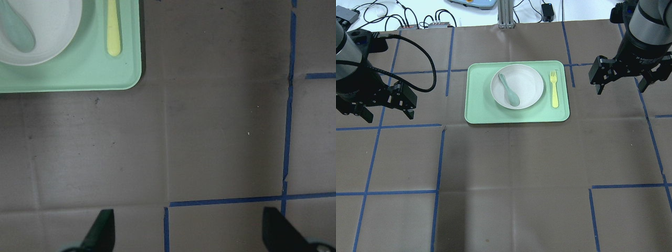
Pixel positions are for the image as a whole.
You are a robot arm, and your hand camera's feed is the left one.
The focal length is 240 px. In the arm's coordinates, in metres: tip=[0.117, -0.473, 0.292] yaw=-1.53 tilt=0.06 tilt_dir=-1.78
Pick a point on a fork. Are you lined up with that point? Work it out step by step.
Fork: pixel (113, 27)
Going straight down, the gripper lands at: (168, 139)
Error right in the picture ≈ -0.088 m
Error up in the picture ≈ 0.197 m
Picture right, in the arm's axes = (cos(yaw), sin(yaw)) = (cos(-1.53), sin(-1.53)) = (0.041, -0.999)
Picture up, in the arm's axes = (-sin(yaw), cos(yaw)) = (0.999, 0.041)
Move = error right × picture right + error up × picture up = -0.088 × (0.041, -0.999) + 0.197 × (0.999, 0.041) = (0.193, 0.096) m
New position = tip + move = (0.117, -0.473) + (0.193, 0.096) = (0.310, -0.377) m
Length of the move = √(0.193² + 0.096²) = 0.216 m
Lined up (within 0.02 m)? 0.216 ≥ 0.02, so no
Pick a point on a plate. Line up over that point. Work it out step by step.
Plate: pixel (53, 32)
Going straight down, the gripper lands at: (168, 139)
Error right in the picture ≈ -0.187 m
Error up in the picture ≈ 0.191 m
Picture right, in the arm's axes = (cos(yaw), sin(yaw)) = (cos(-1.53), sin(-1.53)) = (0.041, -0.999)
Picture up, in the arm's axes = (-sin(yaw), cos(yaw)) = (0.999, 0.041)
Move = error right × picture right + error up × picture up = -0.187 × (0.041, -0.999) + 0.191 × (0.999, 0.041) = (0.183, 0.195) m
New position = tip + move = (0.117, -0.473) + (0.183, 0.195) = (0.300, -0.278) m
Length of the move = √(0.183² + 0.195²) = 0.267 m
Lined up before moving (within 0.02 m)? 0.267 ≥ 0.02, so no
